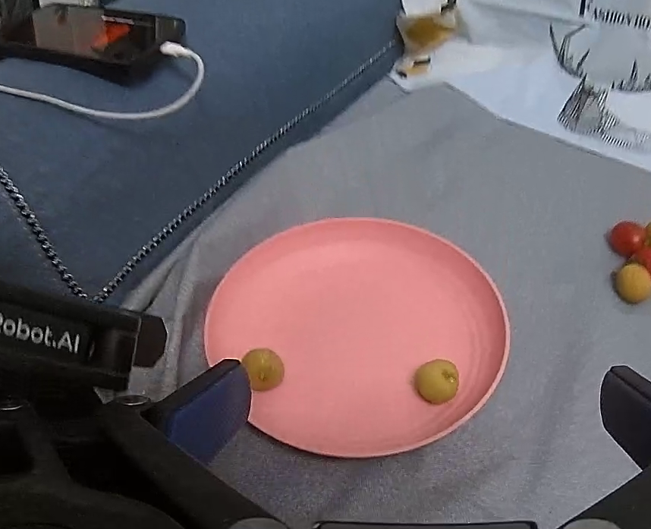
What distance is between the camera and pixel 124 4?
459 millimetres

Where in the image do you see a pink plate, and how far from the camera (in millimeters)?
(356, 288), 411 millimeters

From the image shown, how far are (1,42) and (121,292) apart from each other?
22.5cm

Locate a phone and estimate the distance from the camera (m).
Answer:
(89,33), 0.379 m

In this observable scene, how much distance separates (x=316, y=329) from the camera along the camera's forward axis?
38.9 cm

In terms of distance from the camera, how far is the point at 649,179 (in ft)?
1.628

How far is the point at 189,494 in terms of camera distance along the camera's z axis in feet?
0.228

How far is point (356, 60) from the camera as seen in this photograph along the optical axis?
59.8 cm

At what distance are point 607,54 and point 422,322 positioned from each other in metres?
0.456

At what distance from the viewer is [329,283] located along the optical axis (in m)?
0.415

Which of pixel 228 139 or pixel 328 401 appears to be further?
pixel 228 139

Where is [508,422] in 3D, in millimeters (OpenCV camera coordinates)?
(111, 100, 332)

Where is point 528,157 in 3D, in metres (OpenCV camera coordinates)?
(0.200, -0.107, 0.533)

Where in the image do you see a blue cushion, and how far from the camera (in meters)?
[189,121], 0.405 meters

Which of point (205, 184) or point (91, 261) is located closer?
point (91, 261)

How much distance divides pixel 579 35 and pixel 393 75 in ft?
0.804

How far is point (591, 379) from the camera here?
347mm

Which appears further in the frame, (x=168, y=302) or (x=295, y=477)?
(x=168, y=302)

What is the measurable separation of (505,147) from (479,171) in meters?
0.052

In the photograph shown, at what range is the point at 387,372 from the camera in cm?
36.0
